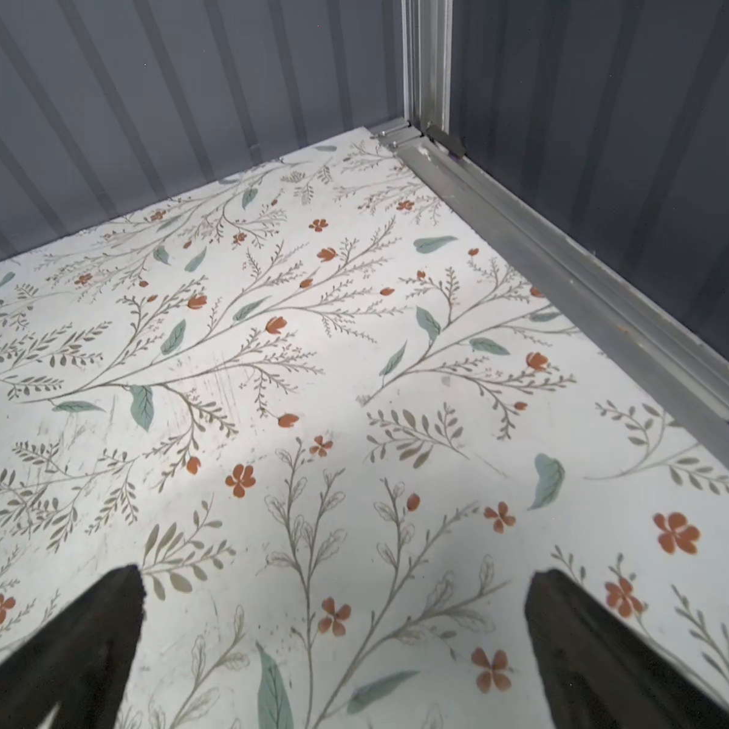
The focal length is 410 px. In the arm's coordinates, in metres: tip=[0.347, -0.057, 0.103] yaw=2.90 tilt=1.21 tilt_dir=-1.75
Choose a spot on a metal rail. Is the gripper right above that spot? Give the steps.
Metal rail: pixel (656, 329)
Where the gripper would land: (378, 662)
Offset right in the picture ≈ 0.182 m
Offset up in the picture ≈ 0.159 m
Picture right, in the arm's axes = (cos(yaw), sin(yaw)) = (cos(2.90), sin(2.90)) = (-0.971, 0.239)
Picture up, in the arm's axes = (-sin(yaw), cos(yaw)) = (-0.239, -0.971)
Move = offset right × picture right + offset up × picture up = 0.182 × (-0.971, 0.239) + 0.159 × (-0.239, -0.971) = (-0.215, -0.111) m
New position = tip + move = (0.347, -0.057) + (-0.215, -0.111) = (0.132, -0.168) m
Distance to move = √((-0.215)² + (-0.111)²) = 0.242 m
Lined up (within 0.02 m)? 0.242 ≥ 0.02, so no
